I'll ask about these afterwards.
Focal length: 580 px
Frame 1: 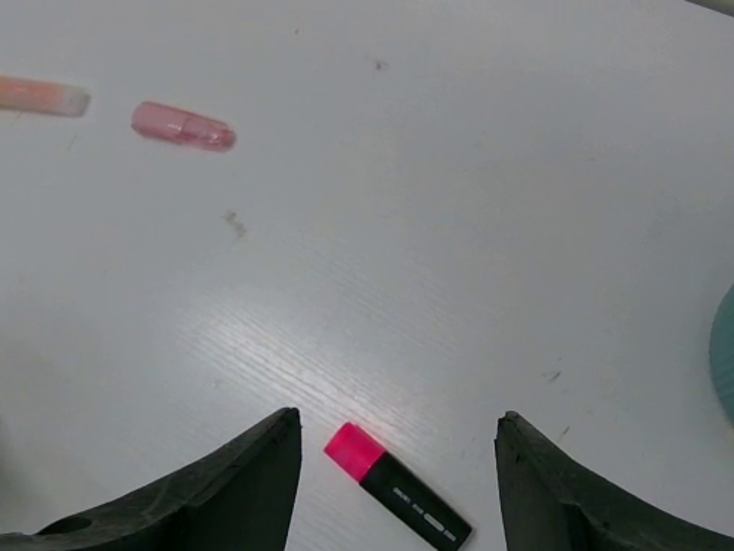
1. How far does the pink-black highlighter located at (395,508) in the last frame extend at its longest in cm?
I make the pink-black highlighter located at (395,508) in the last frame about 10.6 cm.
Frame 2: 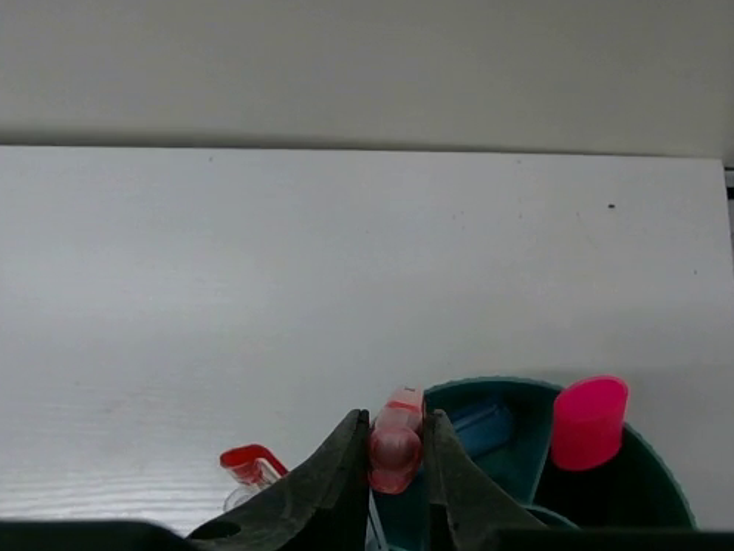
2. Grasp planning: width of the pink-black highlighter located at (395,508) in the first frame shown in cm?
Best guess: 2.7 cm.
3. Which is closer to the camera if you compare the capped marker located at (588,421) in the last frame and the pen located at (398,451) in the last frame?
The closer one is the pen.
